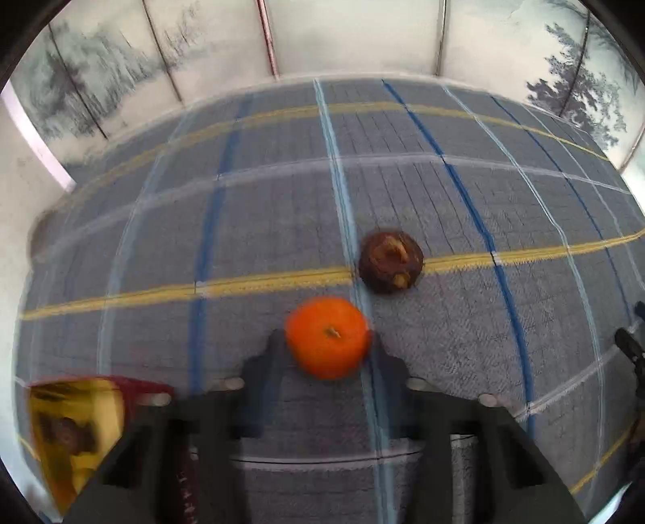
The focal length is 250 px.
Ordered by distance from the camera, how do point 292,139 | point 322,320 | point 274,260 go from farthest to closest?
point 292,139 → point 274,260 → point 322,320

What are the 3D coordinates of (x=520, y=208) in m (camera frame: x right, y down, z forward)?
(0.178, -0.058, 0.166)

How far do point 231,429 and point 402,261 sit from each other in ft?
0.361

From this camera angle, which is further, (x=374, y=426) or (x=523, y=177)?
(x=523, y=177)

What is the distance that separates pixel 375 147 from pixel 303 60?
58.7 centimetres

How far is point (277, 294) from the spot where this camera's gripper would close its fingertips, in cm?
3.9

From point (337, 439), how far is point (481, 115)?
39.6cm

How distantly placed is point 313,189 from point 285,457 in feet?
0.600

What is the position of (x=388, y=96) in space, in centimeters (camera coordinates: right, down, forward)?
(8.5, -23.4, 26.0)

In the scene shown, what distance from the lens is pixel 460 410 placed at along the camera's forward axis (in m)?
0.064

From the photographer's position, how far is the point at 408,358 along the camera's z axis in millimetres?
125

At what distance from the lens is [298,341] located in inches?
4.26

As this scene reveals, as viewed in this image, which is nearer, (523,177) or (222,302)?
(222,302)

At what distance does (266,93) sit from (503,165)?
1.074ft

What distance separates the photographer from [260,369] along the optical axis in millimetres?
88

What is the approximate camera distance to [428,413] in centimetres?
6.4

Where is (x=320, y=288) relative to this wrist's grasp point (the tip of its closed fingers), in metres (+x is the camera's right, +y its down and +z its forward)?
(-0.001, -0.025, 0.017)

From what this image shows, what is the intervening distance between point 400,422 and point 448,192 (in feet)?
0.577

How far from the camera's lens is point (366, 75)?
0.993ft

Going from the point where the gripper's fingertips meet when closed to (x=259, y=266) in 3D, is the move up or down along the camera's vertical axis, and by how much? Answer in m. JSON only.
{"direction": "up", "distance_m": 0.039}

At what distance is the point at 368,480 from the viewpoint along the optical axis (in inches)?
3.77

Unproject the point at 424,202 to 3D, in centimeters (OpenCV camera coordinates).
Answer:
(7.7, -5.4, 17.2)

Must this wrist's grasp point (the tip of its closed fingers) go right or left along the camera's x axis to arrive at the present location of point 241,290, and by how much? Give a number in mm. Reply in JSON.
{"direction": "left", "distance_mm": 52}

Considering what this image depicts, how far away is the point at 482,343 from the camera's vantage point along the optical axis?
0.404ft

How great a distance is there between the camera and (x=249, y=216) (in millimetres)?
178

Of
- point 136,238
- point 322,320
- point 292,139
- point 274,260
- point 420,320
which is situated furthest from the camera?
point 292,139

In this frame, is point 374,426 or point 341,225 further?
point 341,225
